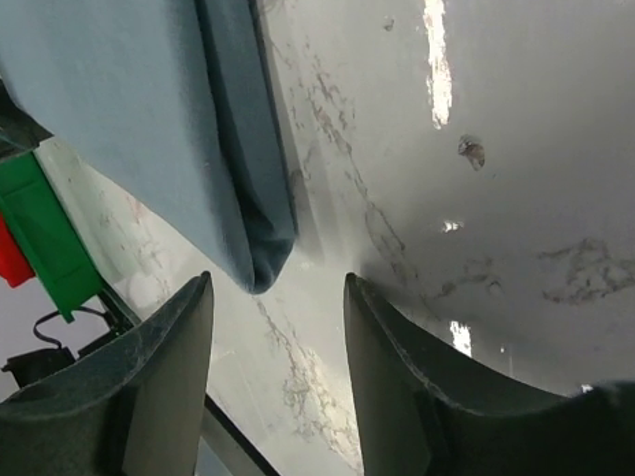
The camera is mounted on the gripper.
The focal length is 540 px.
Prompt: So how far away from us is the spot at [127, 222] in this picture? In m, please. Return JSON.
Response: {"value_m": 0.36}

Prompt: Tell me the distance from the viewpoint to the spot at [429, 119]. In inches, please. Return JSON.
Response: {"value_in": 4}

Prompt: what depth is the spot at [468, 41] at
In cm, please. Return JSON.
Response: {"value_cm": 9}

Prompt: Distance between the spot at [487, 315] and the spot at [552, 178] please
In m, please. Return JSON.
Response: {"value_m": 0.04}

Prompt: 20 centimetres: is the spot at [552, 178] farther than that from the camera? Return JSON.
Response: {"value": false}

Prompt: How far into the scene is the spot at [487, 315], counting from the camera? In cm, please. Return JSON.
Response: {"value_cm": 12}

